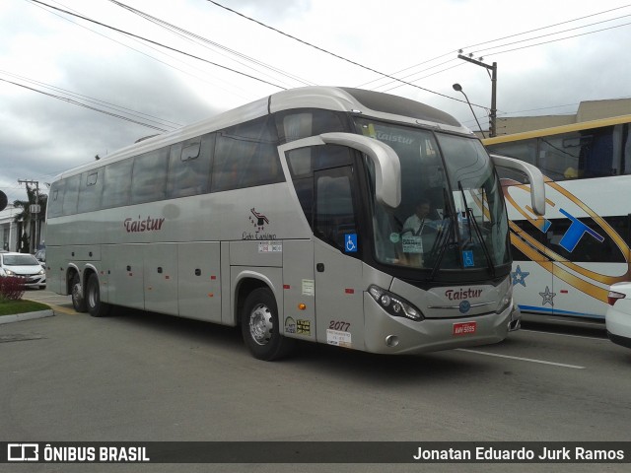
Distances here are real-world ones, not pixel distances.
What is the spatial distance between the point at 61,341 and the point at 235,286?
4234 millimetres

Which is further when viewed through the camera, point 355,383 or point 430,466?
point 355,383

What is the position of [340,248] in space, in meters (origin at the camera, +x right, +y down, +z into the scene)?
(0.31, 0.15, 6.79)

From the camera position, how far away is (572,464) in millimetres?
4246

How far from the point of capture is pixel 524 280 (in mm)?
11539

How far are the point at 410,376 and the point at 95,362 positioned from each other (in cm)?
484

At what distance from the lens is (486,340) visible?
7.02 metres

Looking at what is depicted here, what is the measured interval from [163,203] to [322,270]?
16.1ft

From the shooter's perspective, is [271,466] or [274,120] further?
[274,120]

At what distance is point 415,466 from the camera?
13.9 ft

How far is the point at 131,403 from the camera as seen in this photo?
6.09 metres

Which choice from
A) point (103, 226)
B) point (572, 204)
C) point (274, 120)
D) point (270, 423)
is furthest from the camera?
point (103, 226)

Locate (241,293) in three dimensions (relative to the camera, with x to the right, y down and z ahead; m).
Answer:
(-1.19, 0.90, 8.72)

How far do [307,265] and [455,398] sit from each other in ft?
8.19

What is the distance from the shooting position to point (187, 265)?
9953 mm

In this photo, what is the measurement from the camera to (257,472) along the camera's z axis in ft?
13.6

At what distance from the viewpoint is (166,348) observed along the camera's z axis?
9.59m

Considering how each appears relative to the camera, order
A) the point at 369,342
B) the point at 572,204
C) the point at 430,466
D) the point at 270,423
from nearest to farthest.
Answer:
the point at 430,466 → the point at 270,423 → the point at 369,342 → the point at 572,204

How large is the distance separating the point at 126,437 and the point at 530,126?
46.7 meters

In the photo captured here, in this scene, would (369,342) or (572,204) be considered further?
(572,204)

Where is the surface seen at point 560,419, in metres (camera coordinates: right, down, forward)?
(2.40, 1.79, 5.34)

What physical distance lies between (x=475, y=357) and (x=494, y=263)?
1.96m

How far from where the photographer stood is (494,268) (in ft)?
23.5
